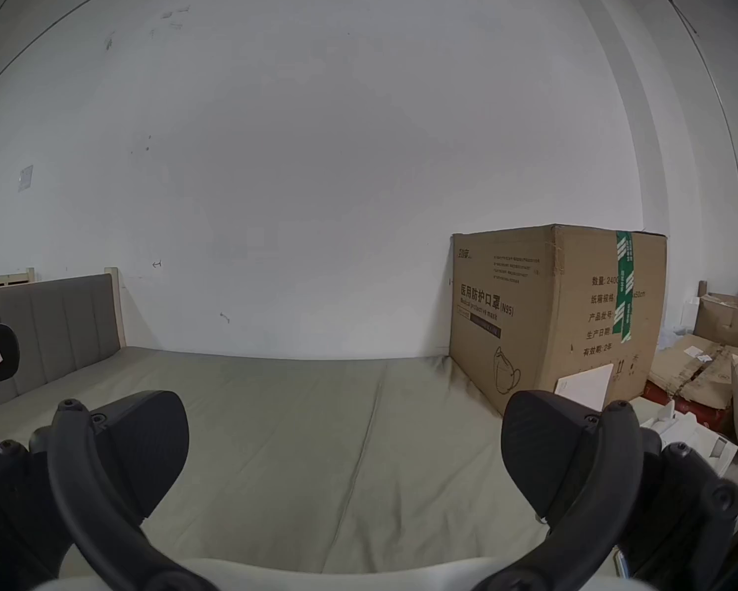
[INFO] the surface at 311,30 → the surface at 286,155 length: 67.2cm
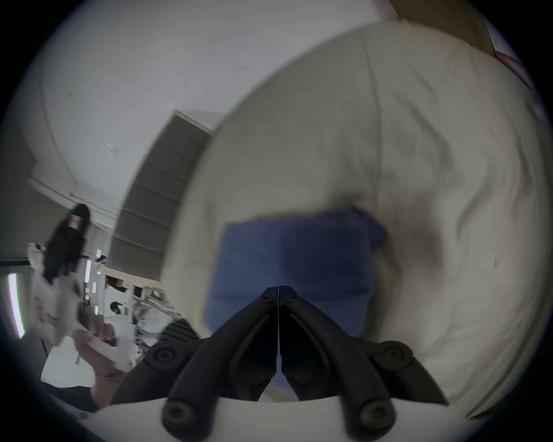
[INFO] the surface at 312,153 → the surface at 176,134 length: 115.5cm
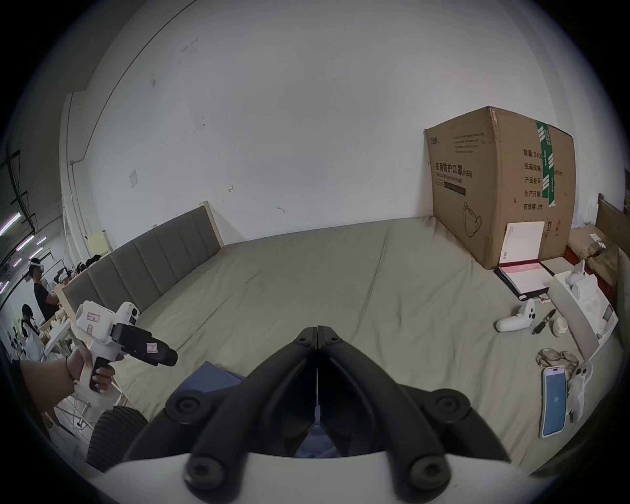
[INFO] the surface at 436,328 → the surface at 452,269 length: 25.3cm
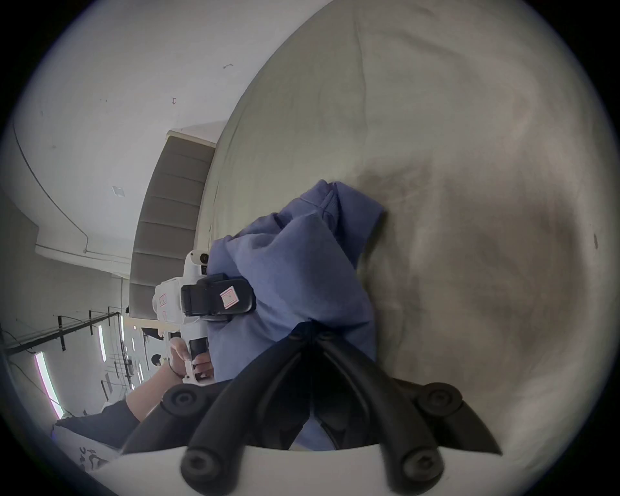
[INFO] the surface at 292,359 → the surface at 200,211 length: 105.2cm
